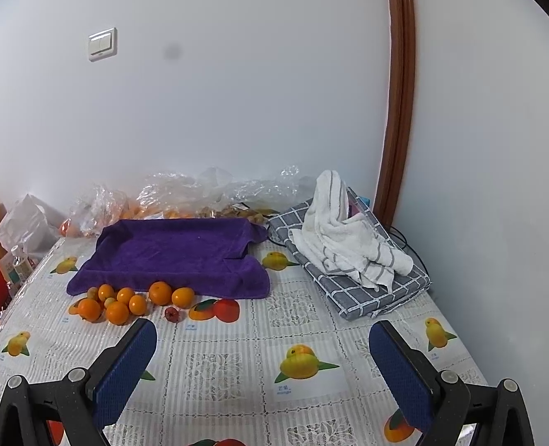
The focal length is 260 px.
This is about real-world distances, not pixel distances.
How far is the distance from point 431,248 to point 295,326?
0.409m

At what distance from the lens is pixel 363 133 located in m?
0.657

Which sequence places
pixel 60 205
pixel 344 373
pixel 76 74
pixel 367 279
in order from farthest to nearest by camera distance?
pixel 60 205 → pixel 76 74 → pixel 367 279 → pixel 344 373

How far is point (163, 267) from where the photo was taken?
0.464 meters

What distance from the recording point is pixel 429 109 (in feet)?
1.669

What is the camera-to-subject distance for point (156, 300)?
373 mm

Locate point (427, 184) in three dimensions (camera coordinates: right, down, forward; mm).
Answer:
(383, -104, 556)

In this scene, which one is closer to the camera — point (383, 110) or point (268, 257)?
point (268, 257)

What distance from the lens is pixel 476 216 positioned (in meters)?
0.395

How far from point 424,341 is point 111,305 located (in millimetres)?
504

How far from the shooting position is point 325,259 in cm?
45.1

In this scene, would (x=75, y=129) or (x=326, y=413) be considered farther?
(x=75, y=129)

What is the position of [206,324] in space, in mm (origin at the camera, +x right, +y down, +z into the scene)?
(-103, 153, 357)

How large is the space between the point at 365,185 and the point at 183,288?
0.586 meters

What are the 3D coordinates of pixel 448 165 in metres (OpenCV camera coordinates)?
(0.393, -0.140, 0.472)

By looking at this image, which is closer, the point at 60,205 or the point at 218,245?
the point at 218,245

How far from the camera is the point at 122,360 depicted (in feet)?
0.226

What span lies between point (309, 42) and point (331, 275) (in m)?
0.562

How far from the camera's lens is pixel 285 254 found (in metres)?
0.535

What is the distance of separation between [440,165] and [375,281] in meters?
0.335

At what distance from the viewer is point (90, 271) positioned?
384mm

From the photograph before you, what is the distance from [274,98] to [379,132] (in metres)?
0.306

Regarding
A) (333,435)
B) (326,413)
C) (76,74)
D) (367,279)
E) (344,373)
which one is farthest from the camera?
(76,74)
